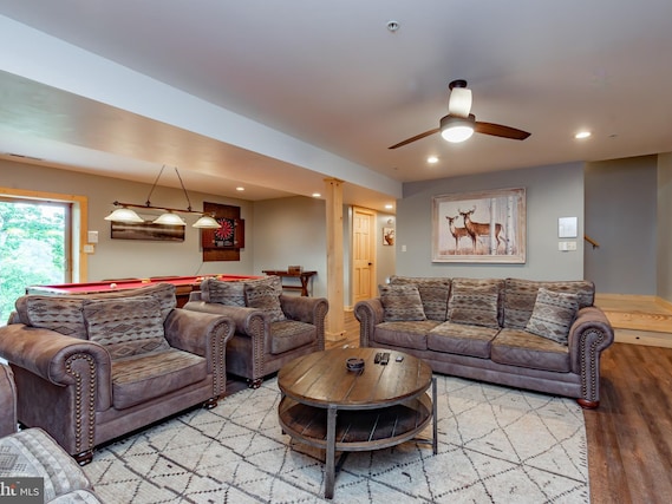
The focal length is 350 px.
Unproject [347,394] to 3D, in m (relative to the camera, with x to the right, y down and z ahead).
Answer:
(0.06, 0.75, 1.86)

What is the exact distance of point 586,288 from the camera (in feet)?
10.9

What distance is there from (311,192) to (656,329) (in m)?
4.94

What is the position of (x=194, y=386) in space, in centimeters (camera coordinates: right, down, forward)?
(-103, 98, 260)

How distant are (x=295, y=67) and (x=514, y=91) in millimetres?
1681

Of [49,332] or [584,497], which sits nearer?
[584,497]

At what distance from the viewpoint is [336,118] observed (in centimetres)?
328

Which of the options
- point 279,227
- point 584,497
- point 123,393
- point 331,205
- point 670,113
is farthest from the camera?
point 279,227

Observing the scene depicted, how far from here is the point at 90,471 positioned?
6.38 feet

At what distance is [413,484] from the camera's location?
1.82m

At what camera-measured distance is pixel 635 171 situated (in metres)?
5.76

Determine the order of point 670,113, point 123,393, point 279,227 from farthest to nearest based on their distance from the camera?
point 279,227 > point 670,113 > point 123,393

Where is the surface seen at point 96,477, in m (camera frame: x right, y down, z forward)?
(-1.28, 1.20, 1.90)

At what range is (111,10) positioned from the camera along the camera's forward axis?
185 centimetres

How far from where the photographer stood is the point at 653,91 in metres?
2.69

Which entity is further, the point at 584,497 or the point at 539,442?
the point at 539,442

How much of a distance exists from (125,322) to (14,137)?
2.92m

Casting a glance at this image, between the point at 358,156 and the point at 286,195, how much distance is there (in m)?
3.39

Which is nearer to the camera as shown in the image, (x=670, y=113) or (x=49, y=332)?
(x=49, y=332)

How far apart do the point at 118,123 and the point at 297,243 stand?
5.10 m

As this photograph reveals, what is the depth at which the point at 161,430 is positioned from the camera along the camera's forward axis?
7.91ft

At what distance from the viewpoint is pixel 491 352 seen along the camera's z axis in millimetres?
3130

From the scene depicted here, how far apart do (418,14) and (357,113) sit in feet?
4.33
